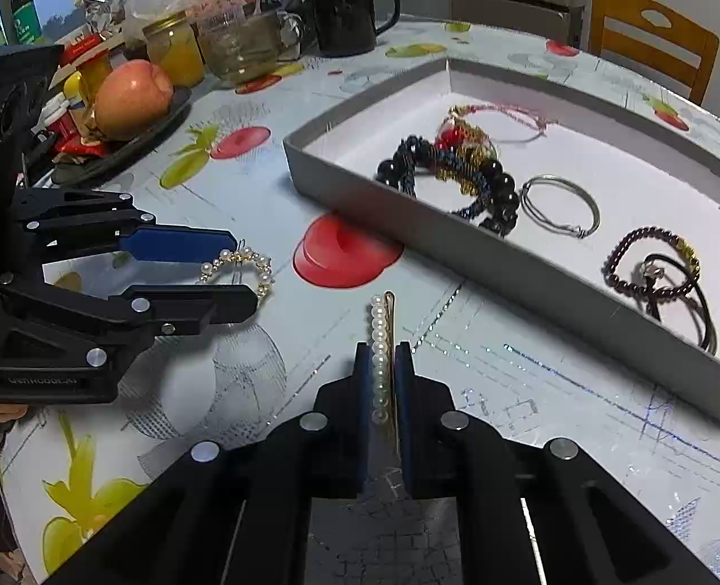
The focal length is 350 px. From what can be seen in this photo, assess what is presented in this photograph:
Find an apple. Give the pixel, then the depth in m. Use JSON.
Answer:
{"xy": [130, 98], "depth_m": 0.249}

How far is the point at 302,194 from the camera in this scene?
209 mm

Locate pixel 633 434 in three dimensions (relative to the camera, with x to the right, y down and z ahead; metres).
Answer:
(0.109, 0.060, 0.100)

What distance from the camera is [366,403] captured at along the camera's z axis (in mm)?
95

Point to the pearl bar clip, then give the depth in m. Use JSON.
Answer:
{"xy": [382, 347], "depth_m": 0.136}

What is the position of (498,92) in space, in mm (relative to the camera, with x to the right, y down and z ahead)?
(116, -169, 243)

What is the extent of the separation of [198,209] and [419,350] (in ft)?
0.57

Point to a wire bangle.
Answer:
[560, 206]

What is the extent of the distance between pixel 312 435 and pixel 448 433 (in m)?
0.03

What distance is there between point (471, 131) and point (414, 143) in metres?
0.05

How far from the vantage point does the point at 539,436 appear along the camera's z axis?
0.361ft

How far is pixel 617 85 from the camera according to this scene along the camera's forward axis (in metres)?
0.29

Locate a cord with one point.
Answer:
(662, 273)

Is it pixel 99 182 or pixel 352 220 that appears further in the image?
pixel 99 182

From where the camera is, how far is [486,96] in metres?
0.25

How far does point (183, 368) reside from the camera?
0.481ft

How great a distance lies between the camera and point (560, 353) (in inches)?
5.02

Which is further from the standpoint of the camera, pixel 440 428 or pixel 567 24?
pixel 567 24

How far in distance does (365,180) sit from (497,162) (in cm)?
8.8

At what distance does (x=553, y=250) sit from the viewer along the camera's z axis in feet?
0.51
